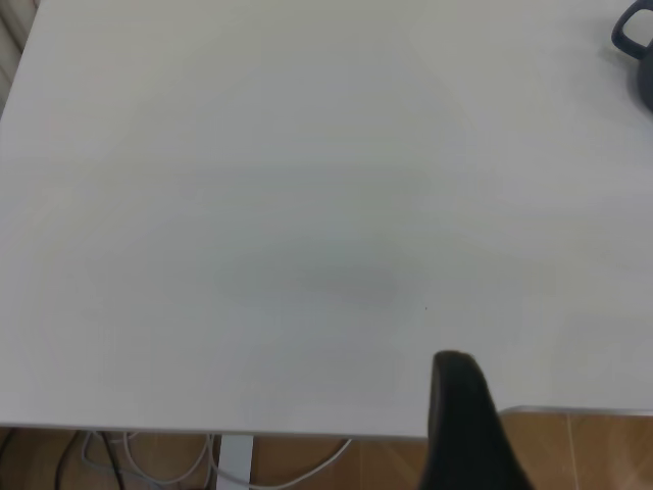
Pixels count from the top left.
Relative to the camera, is point 219,287 nearer than point 500,17? Write 1 for yes and 0 for no.
1
What's the z-distance of point 405,237 from the camera? Reply in plain English.
Around 0.541 metres.
Compute the depth of point 524,277 in camera coordinates. Reply in plain English.
About 0.522 metres from the camera.
From the camera, how far is point 310,244? Reply in plain English.
I'd say 0.541 metres.
What depth would a depth sensor at the camera report for point 241,168? Reply in plain English.
The depth is 0.576 metres.
What's the depth of point 523,137 in this frame? Reply in plain English.
Close to 0.582 metres.
